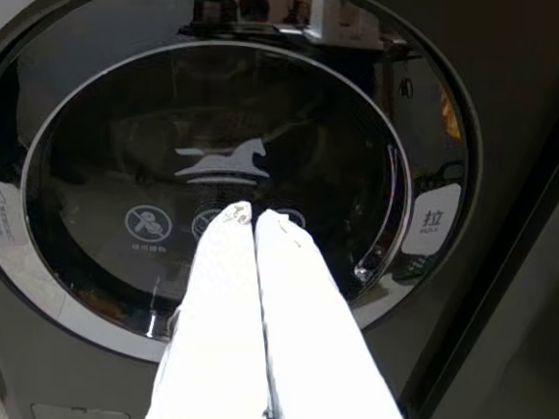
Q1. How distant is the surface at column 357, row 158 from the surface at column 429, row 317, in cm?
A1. 29.9 cm

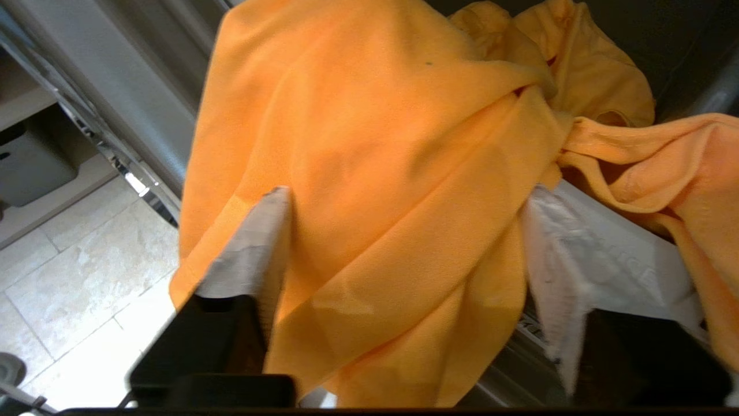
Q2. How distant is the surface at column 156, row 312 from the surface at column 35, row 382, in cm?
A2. 40.6 cm

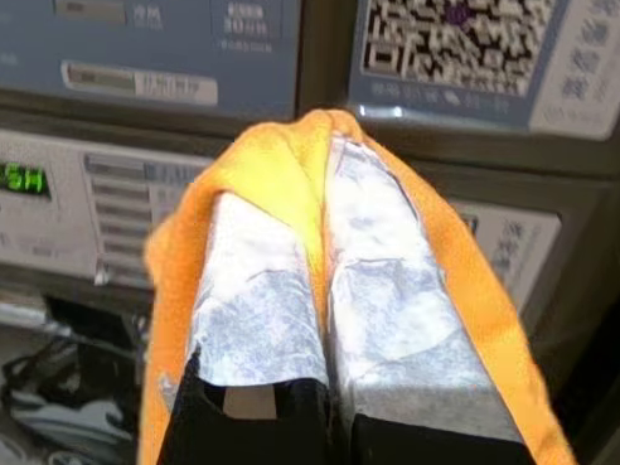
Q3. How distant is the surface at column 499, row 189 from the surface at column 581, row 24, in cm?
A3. 8.9 cm

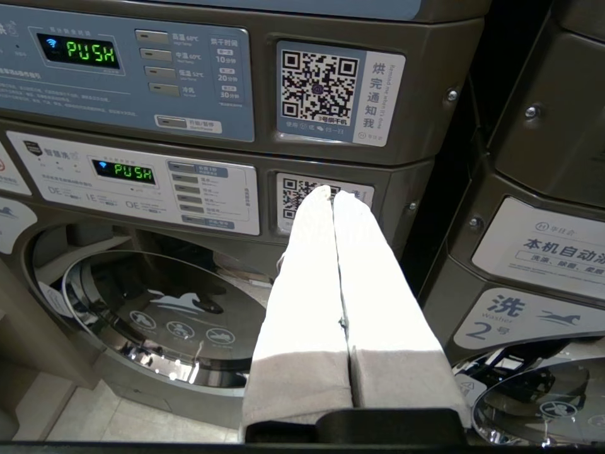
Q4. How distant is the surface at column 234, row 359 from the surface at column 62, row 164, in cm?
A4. 50.7 cm

